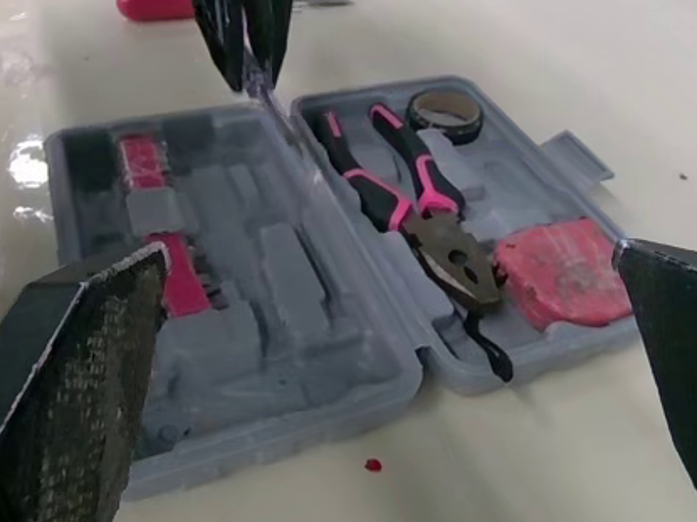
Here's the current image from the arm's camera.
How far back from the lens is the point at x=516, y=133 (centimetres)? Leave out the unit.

36.8

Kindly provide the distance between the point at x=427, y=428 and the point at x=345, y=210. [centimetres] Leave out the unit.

10.8

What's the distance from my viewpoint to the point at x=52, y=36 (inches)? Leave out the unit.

17.1

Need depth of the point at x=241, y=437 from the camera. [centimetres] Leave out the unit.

21.8

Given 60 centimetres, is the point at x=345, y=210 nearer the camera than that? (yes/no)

Yes.

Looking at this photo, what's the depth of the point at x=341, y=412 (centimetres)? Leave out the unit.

23.0

